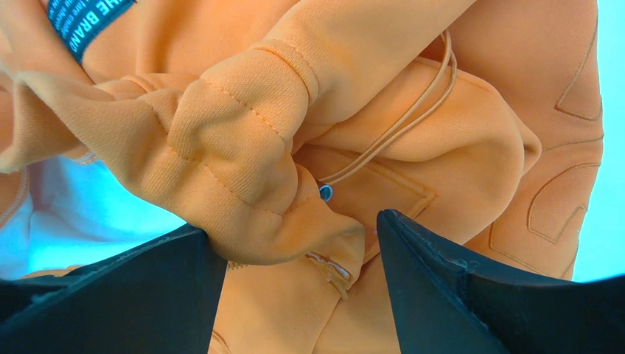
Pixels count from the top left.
Tell me the distance between the camera and the spot at (514, 183).
~6.4 in.
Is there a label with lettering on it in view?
Yes, there is.
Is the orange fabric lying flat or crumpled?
Crumpled and bunched up.
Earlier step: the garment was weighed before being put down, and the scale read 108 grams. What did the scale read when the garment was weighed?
108 grams.
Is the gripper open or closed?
The gripper is open, with a gap between its two dark fingers.
